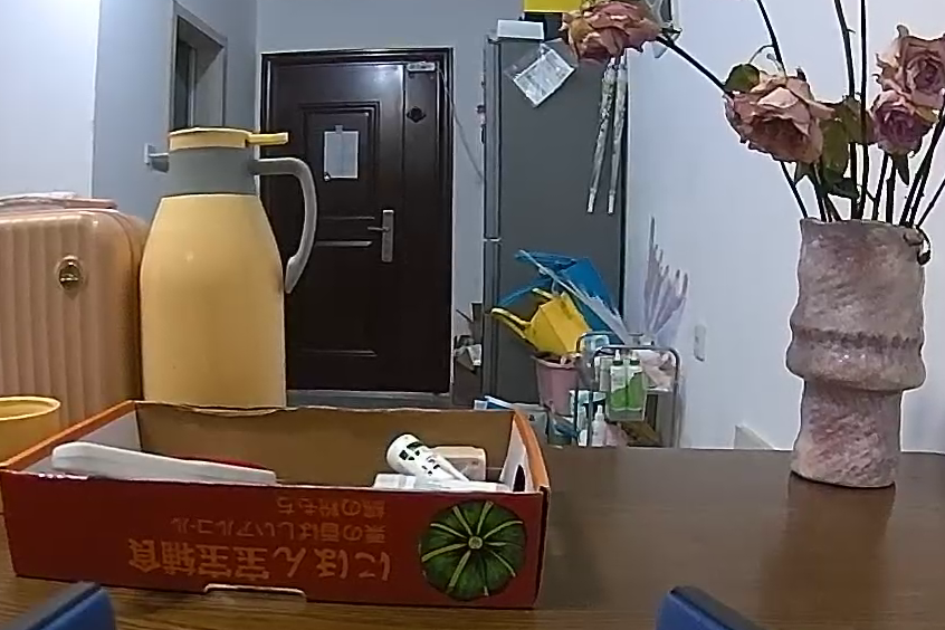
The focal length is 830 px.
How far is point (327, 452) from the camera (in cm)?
67.5
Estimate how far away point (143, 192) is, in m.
3.355
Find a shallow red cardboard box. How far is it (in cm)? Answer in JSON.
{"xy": [276, 552], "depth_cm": 45.5}
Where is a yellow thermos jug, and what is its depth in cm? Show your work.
Position in the image: (215, 284)
Edges: (142, 260), (298, 275)
Size in the image = sqrt((298 - 142)^2 + (275 - 260)^2) = 157 px
Physical size ≈ 14.8 cm
Distance from the camera = focal length * physical size / size in the image = 830 * 14.8 / 157 = 78.2 cm
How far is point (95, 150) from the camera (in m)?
2.864
